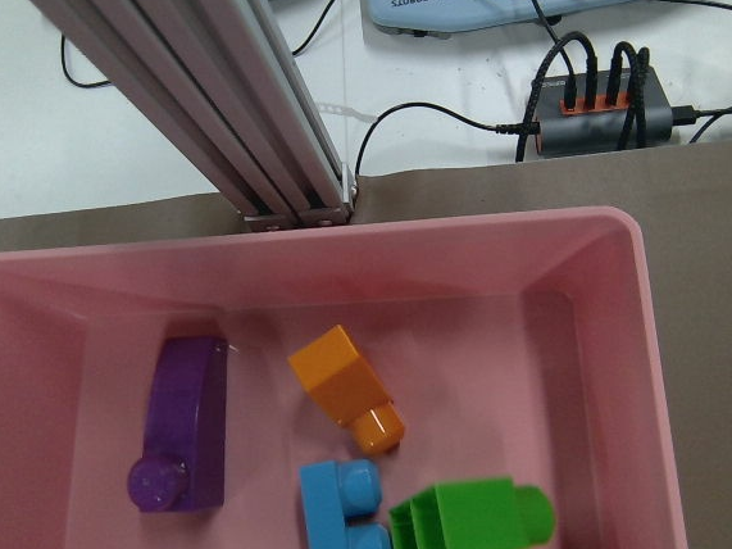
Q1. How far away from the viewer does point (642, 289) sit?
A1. That's 9.1 in.

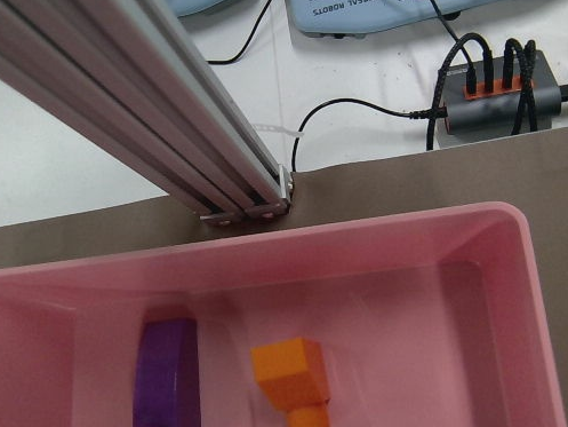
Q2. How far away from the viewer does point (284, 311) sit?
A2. That's 14.6 in.

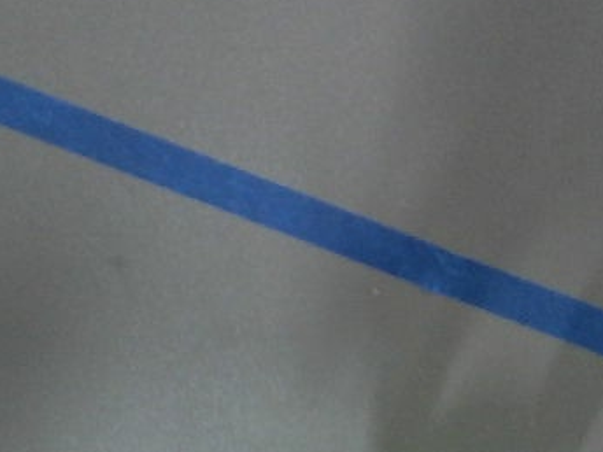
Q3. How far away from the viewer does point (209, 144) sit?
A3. That's 7.3 in.

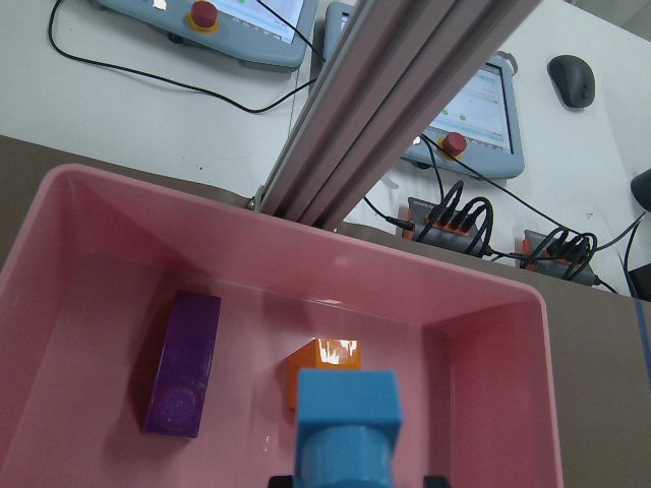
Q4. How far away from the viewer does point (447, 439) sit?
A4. That's 14.7 in.

